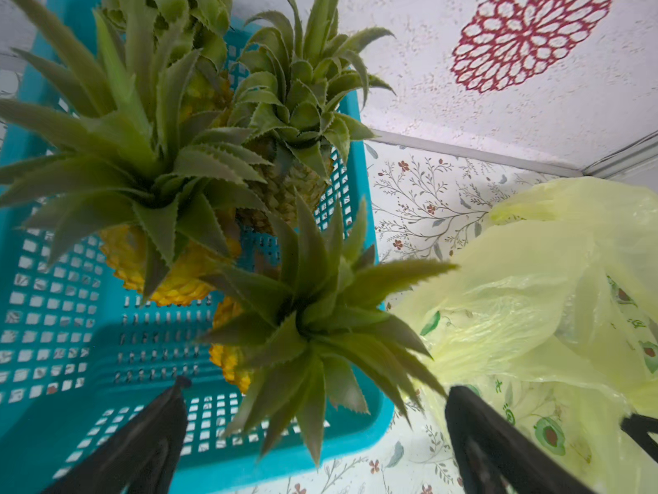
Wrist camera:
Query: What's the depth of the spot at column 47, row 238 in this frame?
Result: 18.7 cm, roughly.
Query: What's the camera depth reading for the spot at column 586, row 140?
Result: Somewhere near 54.4 cm.
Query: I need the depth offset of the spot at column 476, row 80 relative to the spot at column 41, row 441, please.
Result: By about 21.0 cm.
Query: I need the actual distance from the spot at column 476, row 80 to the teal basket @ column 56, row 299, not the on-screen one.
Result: roughly 51.4 cm
